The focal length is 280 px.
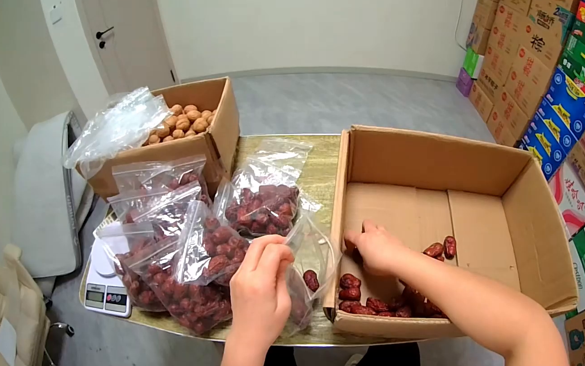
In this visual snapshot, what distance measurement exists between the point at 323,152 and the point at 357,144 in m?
0.198

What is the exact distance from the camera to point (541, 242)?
0.363 m

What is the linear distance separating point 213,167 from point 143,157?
152 millimetres

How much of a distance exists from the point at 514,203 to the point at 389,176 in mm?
312

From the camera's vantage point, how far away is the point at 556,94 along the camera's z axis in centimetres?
99.7

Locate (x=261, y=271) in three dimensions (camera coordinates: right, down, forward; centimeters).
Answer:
(-3.3, 9.0, 27.4)

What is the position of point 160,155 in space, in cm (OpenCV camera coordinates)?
(-26.0, -5.8, 49.9)

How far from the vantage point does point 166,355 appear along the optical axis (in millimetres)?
1074

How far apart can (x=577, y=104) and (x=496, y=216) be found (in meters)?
1.223

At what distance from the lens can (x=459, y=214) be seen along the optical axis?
524mm

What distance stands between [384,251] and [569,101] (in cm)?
158.0

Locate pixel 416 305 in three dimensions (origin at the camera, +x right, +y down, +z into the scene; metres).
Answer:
(0.202, 0.205, 0.395)

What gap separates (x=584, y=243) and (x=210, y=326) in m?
1.618

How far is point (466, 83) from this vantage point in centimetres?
210.9

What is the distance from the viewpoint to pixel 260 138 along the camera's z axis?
2.540 feet

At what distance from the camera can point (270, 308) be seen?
269 millimetres

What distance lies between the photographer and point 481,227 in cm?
49.4

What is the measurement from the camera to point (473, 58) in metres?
1.930
